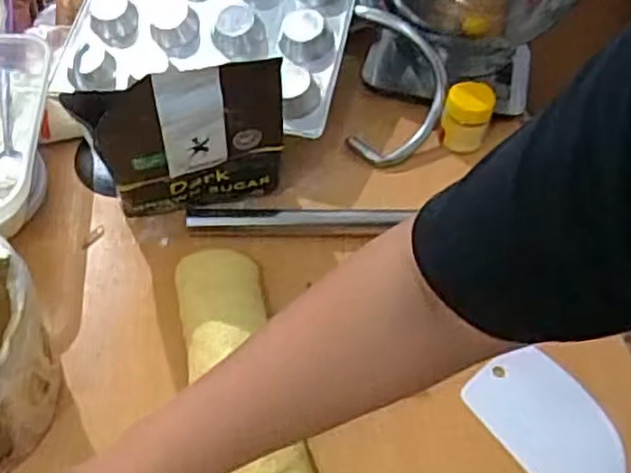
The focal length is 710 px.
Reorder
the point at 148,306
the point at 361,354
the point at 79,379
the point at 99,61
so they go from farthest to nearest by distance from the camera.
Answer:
the point at 99,61, the point at 148,306, the point at 79,379, the point at 361,354

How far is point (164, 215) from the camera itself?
2.192 ft

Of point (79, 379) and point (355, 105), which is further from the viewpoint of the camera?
point (355, 105)

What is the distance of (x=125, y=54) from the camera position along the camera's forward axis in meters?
0.731

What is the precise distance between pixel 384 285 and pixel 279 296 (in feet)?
0.809

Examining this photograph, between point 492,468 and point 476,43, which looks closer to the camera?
point 492,468

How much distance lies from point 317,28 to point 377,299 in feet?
1.204

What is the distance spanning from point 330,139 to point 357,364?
353mm

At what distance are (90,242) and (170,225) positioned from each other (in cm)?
7.7

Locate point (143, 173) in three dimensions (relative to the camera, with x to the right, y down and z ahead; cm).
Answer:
(-14.6, -5.3, 59.1)

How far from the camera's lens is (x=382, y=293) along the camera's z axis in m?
0.421

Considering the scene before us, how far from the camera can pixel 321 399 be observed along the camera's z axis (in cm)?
43.7

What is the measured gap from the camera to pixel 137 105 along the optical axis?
0.529 metres

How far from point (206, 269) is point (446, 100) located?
0.306 m

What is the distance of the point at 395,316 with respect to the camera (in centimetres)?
42.5

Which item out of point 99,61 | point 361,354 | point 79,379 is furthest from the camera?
point 99,61

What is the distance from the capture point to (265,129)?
0.591 meters

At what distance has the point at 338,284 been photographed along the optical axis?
42.1 centimetres

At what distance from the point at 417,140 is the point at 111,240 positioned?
32.1 cm

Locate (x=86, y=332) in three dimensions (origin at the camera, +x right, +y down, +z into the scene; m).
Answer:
(-0.195, 0.081, 0.599)

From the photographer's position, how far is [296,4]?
0.752 meters

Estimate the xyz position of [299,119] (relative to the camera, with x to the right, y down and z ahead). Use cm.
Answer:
(-1.7, -11.4, 69.0)
